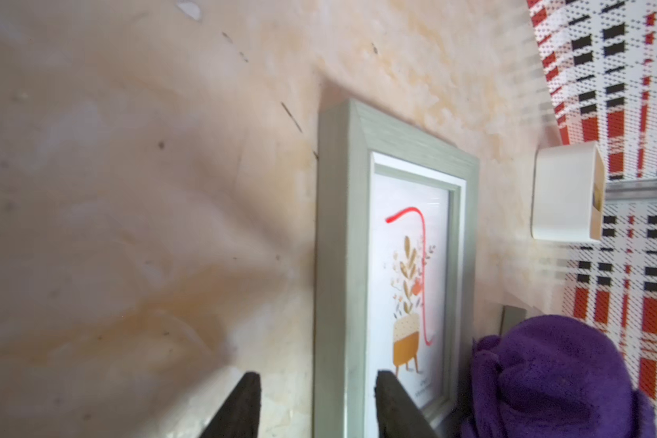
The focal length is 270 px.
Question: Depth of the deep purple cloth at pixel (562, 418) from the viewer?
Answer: roughly 14.0 cm

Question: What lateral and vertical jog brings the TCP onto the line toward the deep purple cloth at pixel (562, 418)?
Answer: right: 13.2 cm; down: 5.7 cm

